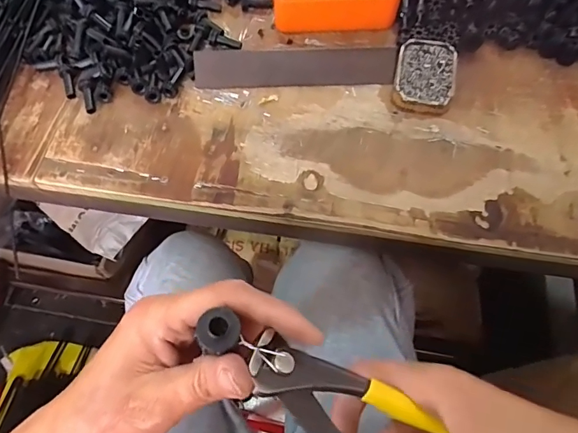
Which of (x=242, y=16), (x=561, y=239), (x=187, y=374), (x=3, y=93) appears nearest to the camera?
(x=187, y=374)

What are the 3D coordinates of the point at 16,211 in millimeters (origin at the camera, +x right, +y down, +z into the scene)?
(-623, -11, 986)

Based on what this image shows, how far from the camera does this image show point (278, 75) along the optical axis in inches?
19.06

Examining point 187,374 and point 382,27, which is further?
point 382,27

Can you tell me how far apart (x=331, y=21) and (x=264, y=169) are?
0.670ft

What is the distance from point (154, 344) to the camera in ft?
0.67

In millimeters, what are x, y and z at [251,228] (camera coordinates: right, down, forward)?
(-39, 13, 452)

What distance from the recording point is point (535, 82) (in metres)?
0.48

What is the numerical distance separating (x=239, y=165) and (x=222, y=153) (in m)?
0.03

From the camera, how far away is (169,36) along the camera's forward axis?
0.50 meters

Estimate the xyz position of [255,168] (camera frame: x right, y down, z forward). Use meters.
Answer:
(-0.034, -0.048, 0.441)

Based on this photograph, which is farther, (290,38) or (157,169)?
(290,38)

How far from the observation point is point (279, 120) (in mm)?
466

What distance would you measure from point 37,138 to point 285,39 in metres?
0.30

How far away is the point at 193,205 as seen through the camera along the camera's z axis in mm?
425

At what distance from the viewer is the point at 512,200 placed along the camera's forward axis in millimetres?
421

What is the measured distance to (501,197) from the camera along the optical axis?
423 millimetres

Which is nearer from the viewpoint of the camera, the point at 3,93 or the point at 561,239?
the point at 561,239

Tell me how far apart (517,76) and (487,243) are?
20.8cm

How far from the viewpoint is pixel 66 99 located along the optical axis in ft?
1.56

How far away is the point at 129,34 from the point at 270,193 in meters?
0.25

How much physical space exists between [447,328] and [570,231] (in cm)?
66.9

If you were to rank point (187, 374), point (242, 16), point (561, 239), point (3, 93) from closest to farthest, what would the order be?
point (187, 374), point (561, 239), point (3, 93), point (242, 16)
